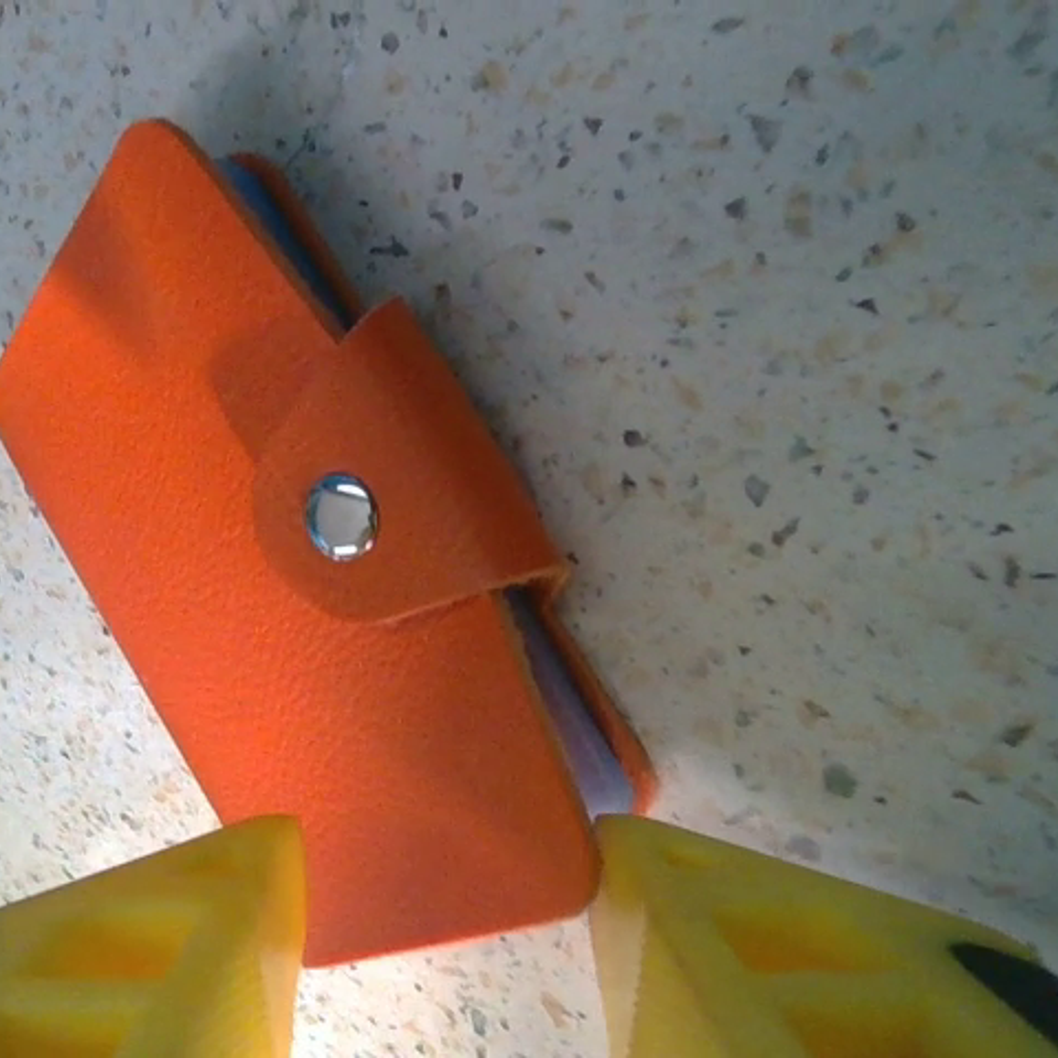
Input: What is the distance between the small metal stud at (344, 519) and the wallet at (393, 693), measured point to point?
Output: The actual distance between the small metal stud at (344, 519) and the wallet at (393, 693) is close to 21 mm.
